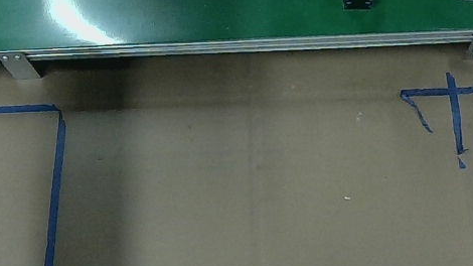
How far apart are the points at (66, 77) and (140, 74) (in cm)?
9.6
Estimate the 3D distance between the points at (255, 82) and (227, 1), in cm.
10.8
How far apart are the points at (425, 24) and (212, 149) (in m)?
0.295
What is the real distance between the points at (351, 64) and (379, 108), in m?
0.069
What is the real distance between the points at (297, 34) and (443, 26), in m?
0.173
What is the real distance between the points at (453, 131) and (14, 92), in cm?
55.6
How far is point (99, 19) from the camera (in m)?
0.866
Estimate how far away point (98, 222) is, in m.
0.832
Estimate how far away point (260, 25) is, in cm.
84.8
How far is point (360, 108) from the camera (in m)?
0.873
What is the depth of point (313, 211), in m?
0.825
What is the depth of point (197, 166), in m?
0.850
